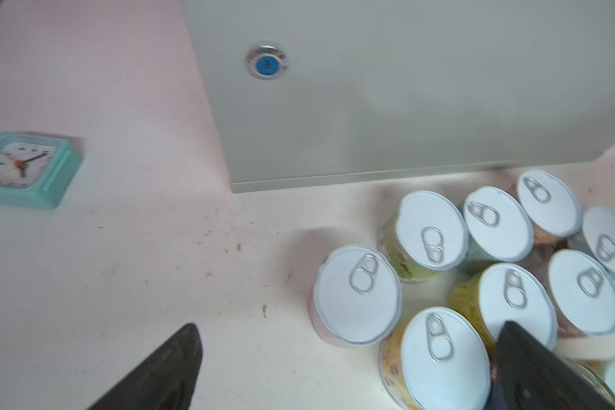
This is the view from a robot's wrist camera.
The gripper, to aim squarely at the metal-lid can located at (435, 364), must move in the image down.
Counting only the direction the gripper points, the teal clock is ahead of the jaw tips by 0.19 metres.
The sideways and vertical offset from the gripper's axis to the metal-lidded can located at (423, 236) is 0.08 metres to the right and 0.09 metres down.
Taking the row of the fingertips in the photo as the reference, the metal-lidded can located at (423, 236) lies above it.
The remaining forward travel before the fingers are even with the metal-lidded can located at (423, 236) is 0.17 metres.
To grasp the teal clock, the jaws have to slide left.
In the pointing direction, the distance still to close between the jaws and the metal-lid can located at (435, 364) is 0.09 metres.
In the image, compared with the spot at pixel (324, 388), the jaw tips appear higher.
